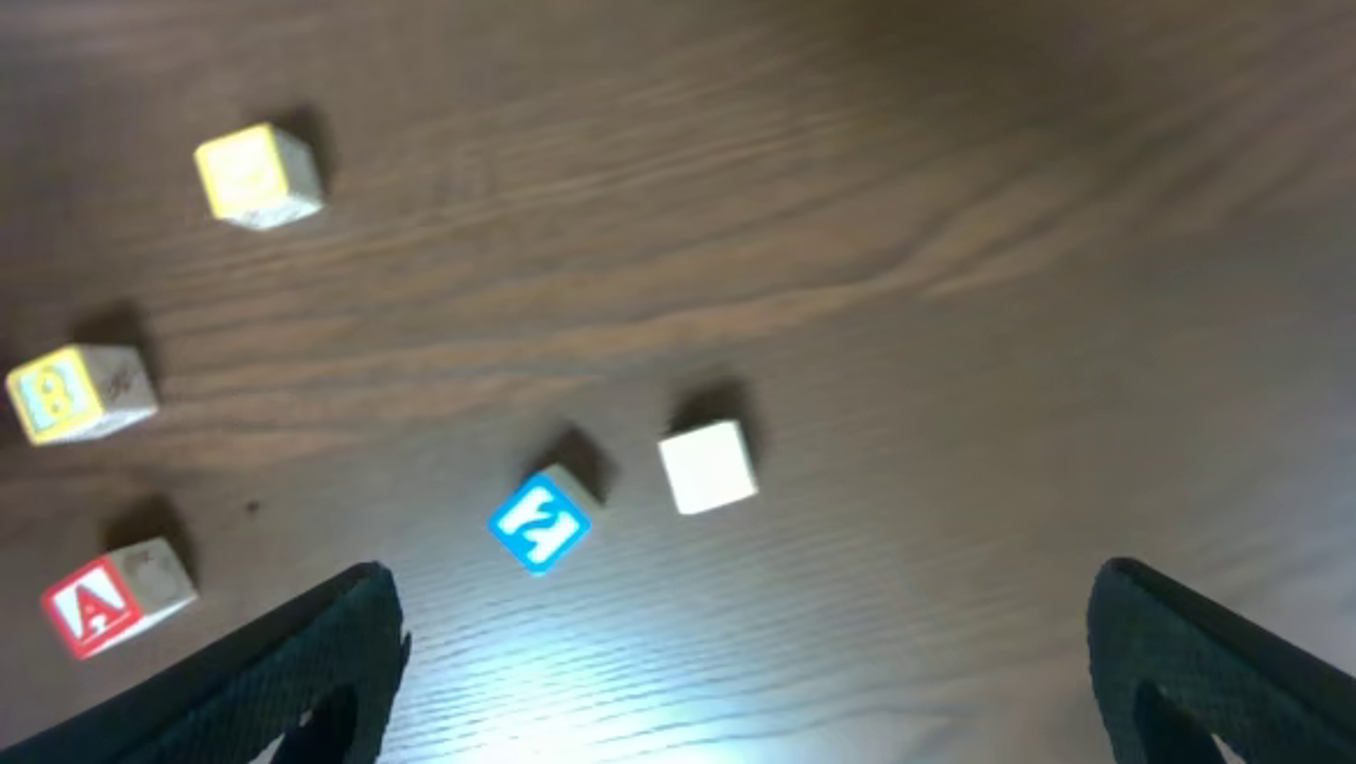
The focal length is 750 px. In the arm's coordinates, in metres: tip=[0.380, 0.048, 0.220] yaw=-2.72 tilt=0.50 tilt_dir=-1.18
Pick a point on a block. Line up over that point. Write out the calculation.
Block: at (79, 392)
Going straight down, the gripper lands at: (728, 472)
Error right in the image: about -0.252 m
Error up in the image: about 0.029 m
Image right, in the arm's axes = (cos(yaw), sin(yaw)) = (cos(-2.72), sin(-2.72)) = (-0.912, -0.409)
Image up, in the arm's axes = (-sin(yaw), cos(yaw)) = (0.409, -0.912)
Move = error right * image right + error up * image up = -0.252 * (-0.912, -0.409) + 0.029 * (0.409, -0.912) = (0.242, 0.077) m
Goal = tip + move = (0.380, 0.048) + (0.242, 0.077) = (0.622, 0.125) m
Distance to move = sqrt(0.242^2 + 0.077^2) = 0.254 m
Lined up before the move (within 0.02 m)? 0.254 >= 0.02, so no
